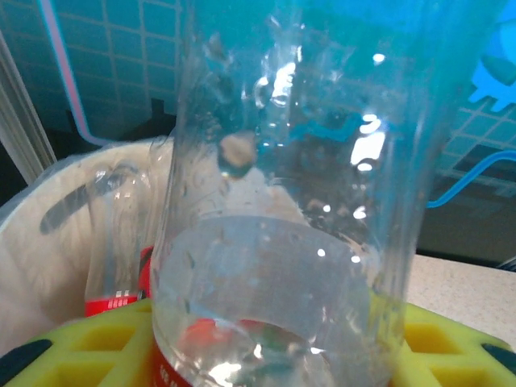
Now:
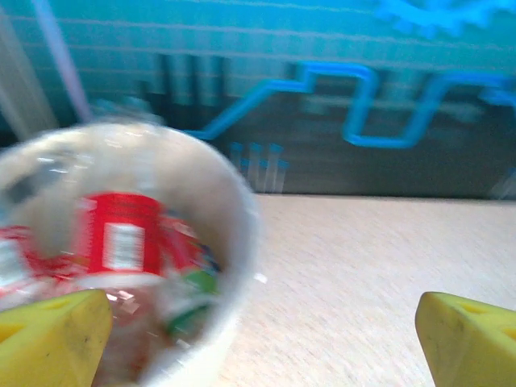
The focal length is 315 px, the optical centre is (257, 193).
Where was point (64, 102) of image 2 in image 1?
[53, 104]
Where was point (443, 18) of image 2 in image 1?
out of view
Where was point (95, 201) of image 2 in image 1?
hidden
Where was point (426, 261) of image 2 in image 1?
hidden
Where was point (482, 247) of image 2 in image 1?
[483, 318]
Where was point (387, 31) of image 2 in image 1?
[454, 98]
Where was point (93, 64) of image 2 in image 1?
[96, 69]
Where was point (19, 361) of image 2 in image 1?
on the gripper
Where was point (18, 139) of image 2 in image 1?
out of view
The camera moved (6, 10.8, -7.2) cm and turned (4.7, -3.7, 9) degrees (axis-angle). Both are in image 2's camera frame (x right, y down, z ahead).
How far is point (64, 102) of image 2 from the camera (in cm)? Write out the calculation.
In image 1: (53, 104)
Lens distortion: small
With the camera's turn undone = (53, 104) rotated by (-4.7, 3.7, -9) degrees = (75, 164)
Disparity in y = 164 - 102 = 62 px
Pixels from centre = 164 - 193 = -29 px
Depth = (focal length * move down - pixels from centre * move ahead) / disparity = (315 * 10.8 - (-29) * (-7.2)) / 62 = (3402 - 208.8) / 62 = 3193.2 / 62 = 51.5 cm
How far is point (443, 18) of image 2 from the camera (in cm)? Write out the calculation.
In image 1: out of view, so can't triangulate
Depth by eye: about 43.3 cm
